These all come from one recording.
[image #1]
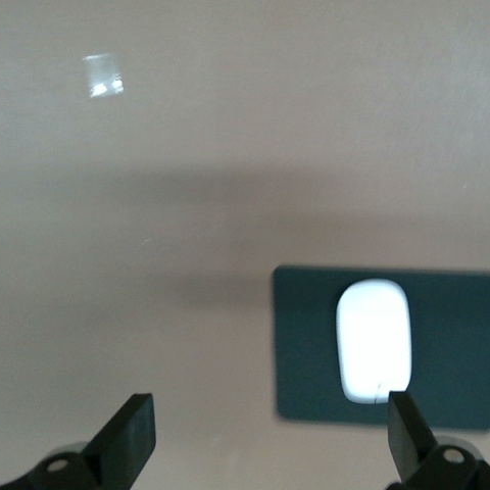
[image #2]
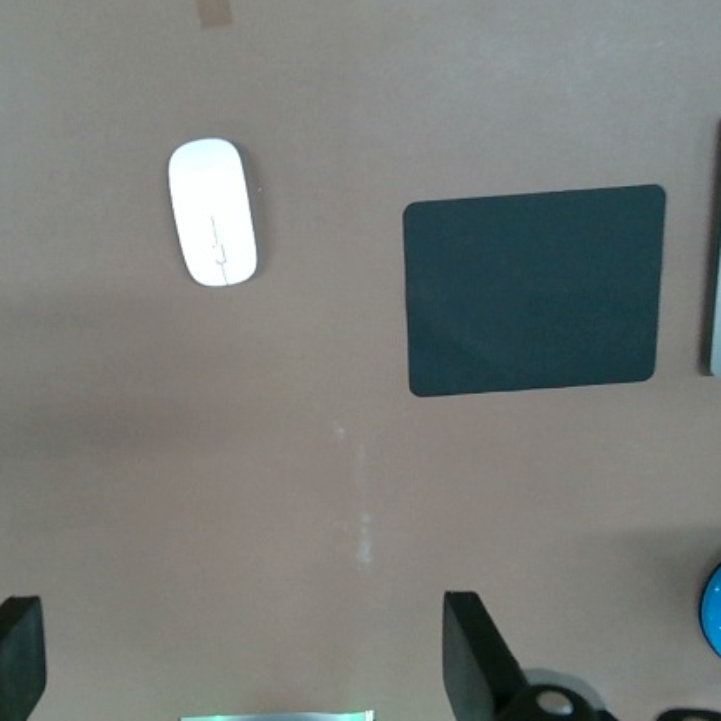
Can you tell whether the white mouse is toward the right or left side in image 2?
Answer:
left
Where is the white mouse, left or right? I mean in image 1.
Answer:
right
